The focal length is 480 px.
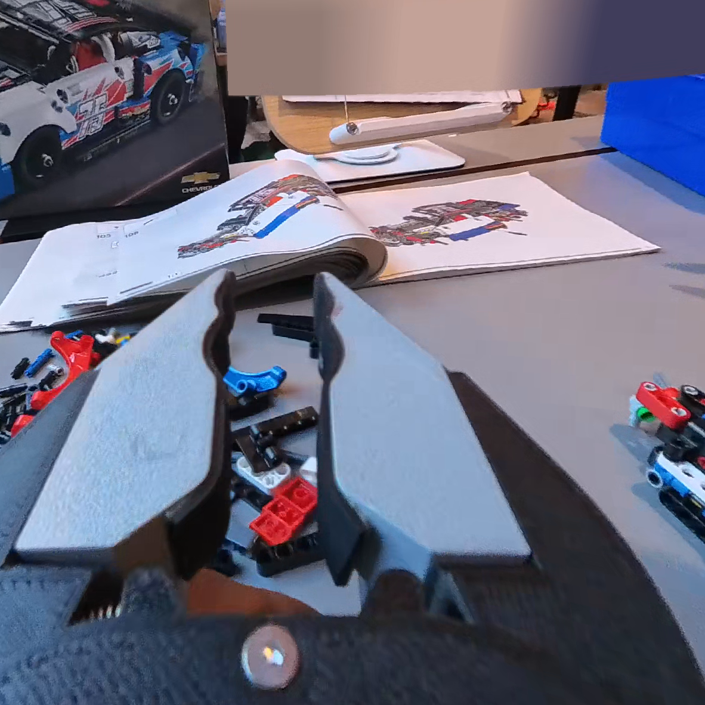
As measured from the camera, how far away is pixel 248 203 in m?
0.409

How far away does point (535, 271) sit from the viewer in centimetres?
39.6

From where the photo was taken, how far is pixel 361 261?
0.359 m

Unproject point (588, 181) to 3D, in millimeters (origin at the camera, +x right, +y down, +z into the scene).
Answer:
(255, -191, 569)

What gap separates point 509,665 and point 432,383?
48mm

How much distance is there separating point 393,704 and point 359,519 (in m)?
0.024

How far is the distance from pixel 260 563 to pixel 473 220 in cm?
38.2

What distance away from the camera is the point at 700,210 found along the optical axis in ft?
1.640

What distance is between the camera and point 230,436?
0.764 feet

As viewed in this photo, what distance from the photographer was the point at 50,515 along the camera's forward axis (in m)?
0.063

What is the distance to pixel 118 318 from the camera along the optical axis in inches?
12.82

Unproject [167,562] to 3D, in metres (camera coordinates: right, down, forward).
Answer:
(-0.027, 0.030, 0.068)

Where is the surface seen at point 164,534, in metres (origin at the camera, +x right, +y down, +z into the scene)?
(-0.027, 0.025, 0.065)

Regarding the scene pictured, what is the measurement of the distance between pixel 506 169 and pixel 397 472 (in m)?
0.611

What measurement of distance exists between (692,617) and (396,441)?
0.567ft

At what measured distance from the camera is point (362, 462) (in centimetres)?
7.8

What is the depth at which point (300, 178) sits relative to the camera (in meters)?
0.432
